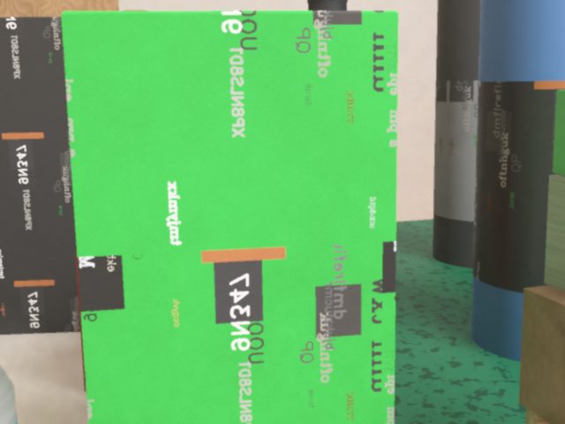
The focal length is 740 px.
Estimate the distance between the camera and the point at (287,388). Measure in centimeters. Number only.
22.6
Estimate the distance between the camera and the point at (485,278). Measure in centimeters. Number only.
42.8
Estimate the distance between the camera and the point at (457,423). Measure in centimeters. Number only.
34.2
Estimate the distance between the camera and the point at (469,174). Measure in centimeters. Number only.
60.9
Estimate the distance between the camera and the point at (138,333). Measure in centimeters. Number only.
21.6
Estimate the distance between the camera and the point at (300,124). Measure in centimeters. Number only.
21.3
